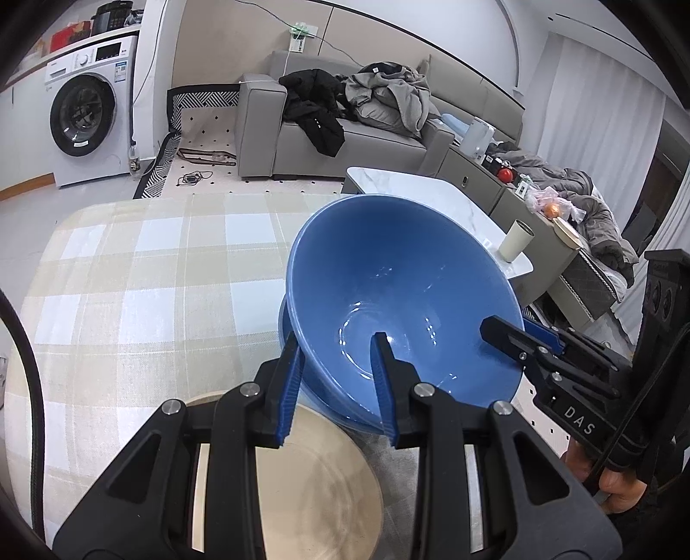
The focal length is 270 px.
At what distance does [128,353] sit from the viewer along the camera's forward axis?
253mm

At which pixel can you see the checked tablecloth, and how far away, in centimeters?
[151,276], 34.3 centimeters

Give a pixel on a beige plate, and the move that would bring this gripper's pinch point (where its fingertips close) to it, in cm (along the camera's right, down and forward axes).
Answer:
[315, 483], offset (-2.3, 19.4, 9.3)

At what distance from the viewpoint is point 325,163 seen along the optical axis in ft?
5.363

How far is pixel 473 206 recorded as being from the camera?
1220mm

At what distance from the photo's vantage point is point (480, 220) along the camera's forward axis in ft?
3.651

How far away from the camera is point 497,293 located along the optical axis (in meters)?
0.195

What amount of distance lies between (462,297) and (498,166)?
1.648 meters

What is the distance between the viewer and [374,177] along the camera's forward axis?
3.419 feet

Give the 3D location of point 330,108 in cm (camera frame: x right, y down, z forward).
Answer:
(-4.0, -109.7, 151.0)

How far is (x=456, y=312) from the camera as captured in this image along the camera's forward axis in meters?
0.210

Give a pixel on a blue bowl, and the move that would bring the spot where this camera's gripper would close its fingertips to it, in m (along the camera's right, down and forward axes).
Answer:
(406, 310), offset (0.062, -0.003, 0.097)

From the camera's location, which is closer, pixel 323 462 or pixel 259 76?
pixel 323 462

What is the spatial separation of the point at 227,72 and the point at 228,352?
2.483 meters

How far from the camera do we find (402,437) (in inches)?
2.56

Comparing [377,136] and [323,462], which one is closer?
[323,462]

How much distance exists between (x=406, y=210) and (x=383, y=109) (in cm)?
194.7

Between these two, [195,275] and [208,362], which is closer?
[208,362]

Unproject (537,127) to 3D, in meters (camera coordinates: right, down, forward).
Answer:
(3.022, -2.208, 2.649)

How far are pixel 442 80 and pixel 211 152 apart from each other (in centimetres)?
251.0
